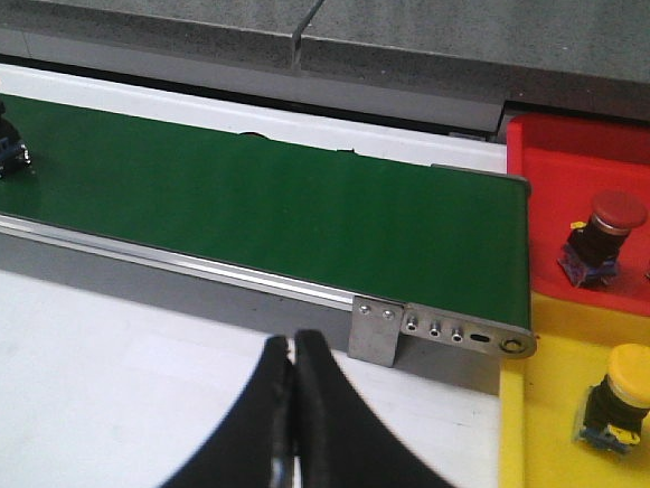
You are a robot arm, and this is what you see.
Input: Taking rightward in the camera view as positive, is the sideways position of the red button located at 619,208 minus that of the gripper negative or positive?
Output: positive
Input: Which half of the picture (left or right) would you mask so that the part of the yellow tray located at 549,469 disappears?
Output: right
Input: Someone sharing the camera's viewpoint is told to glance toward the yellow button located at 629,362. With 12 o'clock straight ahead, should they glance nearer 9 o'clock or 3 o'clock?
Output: 3 o'clock
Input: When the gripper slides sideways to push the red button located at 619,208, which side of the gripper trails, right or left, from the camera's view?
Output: left
